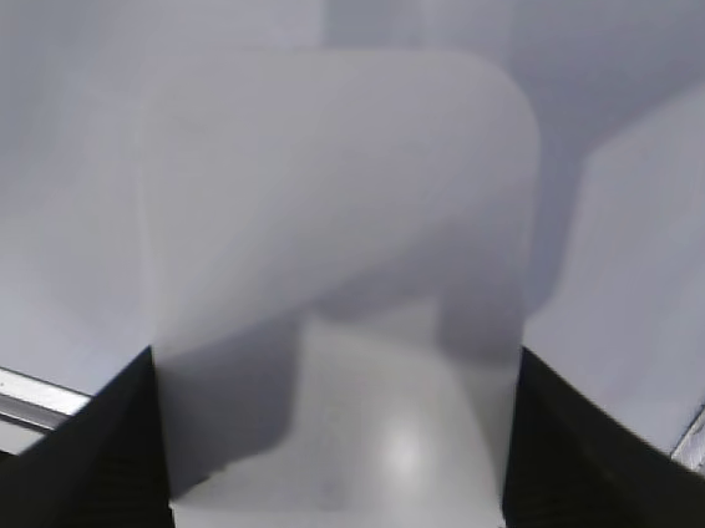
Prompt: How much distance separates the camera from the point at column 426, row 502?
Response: 0.113 m

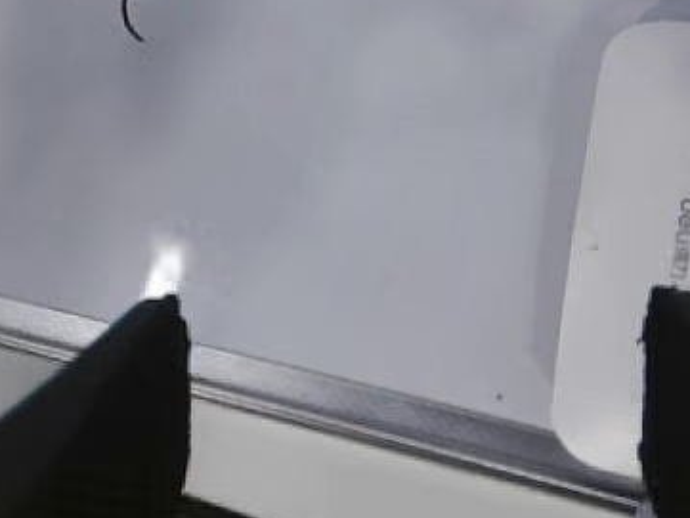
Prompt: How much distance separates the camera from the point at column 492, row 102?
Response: 0.310 m

